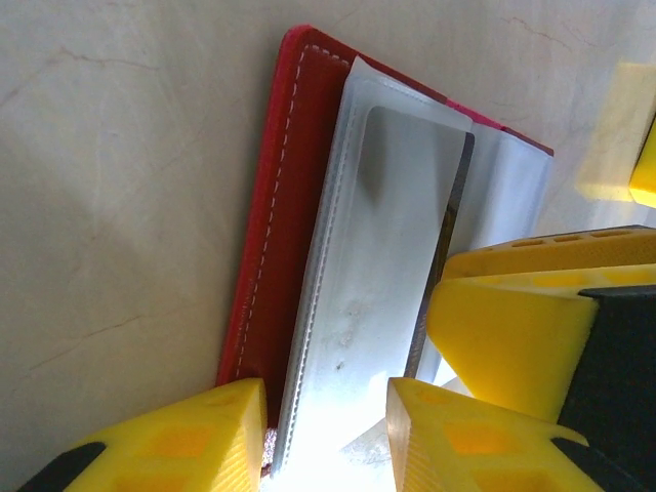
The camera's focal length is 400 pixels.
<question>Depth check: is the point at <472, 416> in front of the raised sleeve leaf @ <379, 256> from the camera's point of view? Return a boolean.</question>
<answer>True</answer>
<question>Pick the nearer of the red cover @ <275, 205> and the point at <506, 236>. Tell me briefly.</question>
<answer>The red cover @ <275, 205>, by the look of it.</answer>
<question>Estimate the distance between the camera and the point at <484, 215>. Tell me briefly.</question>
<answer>Around 136 millimetres.</answer>
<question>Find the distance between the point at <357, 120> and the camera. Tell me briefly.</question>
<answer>Maybe 77 millimetres.</answer>
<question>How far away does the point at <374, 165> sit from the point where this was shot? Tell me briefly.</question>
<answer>Around 85 millimetres.</answer>
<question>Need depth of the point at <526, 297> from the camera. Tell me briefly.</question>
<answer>It's roughly 79 millimetres from the lens.</answer>
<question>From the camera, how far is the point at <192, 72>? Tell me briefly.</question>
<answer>Depth: 64 millimetres.</answer>
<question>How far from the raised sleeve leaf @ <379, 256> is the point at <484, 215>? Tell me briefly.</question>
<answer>approx 59 millimetres</answer>
